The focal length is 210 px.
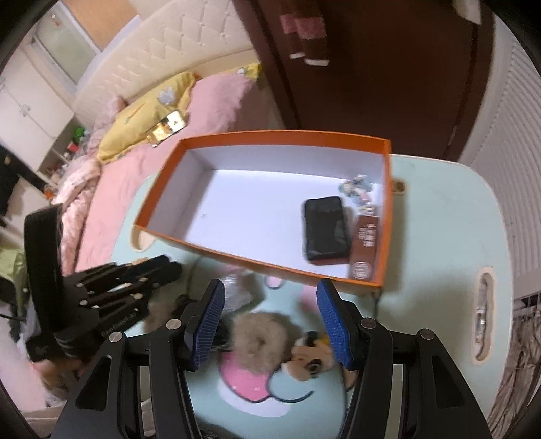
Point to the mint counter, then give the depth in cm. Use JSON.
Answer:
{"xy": [440, 236], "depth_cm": 17.2}

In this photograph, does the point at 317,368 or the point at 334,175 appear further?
the point at 334,175

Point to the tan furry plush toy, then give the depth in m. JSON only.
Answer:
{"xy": [271, 341], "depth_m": 0.157}

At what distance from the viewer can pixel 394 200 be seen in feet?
0.679

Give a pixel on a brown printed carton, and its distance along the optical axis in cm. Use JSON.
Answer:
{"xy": [365, 247], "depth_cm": 16.4}

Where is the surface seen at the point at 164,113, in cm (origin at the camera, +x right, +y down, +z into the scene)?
(-35.4, -39.4, 56.0)

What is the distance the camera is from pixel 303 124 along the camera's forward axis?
80.1cm

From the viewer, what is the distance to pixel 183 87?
24.13 inches

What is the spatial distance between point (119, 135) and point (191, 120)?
412 mm

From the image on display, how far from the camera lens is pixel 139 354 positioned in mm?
59

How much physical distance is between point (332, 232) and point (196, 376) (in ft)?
0.706

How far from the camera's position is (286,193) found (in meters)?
0.247

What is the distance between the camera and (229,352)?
0.188 metres

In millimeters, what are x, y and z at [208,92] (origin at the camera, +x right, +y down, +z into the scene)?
(-212, -476, 583)

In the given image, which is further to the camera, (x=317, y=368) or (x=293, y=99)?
(x=293, y=99)

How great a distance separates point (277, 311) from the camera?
0.644 ft

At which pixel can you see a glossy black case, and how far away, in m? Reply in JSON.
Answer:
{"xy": [326, 230], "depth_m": 0.185}

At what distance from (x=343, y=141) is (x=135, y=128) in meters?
0.786

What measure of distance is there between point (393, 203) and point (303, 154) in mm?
116

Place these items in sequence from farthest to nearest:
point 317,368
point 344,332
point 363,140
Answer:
point 363,140
point 317,368
point 344,332

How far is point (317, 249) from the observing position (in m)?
0.180
